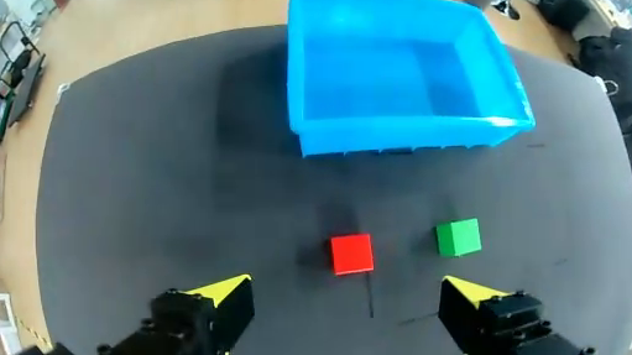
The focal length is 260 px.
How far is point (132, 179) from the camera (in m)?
0.206
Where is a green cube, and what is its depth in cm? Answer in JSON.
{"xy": [458, 236], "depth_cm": 20.8}
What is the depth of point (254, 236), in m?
0.216
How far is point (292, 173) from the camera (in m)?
0.235
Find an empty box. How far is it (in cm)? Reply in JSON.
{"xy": [396, 69], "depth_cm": 27.3}
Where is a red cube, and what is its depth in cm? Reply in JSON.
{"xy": [351, 254], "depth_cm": 19.5}
